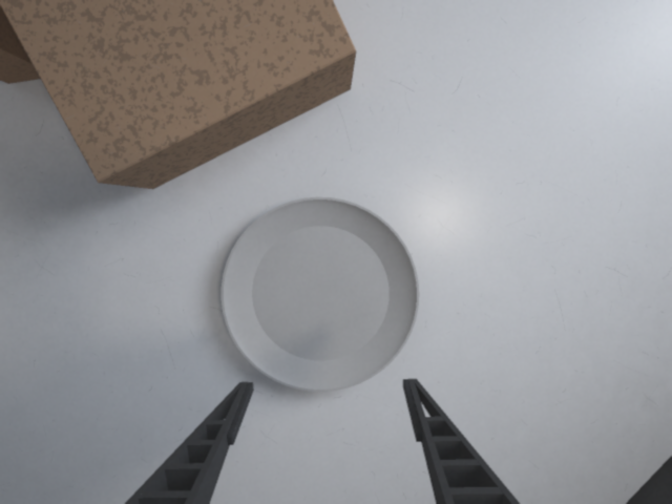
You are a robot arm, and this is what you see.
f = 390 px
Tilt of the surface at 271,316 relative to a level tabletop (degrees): 0
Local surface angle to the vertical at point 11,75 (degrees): 0
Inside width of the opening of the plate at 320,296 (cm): 12.9
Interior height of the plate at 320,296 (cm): 0.7
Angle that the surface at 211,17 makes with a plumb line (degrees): 90
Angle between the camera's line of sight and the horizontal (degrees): 84
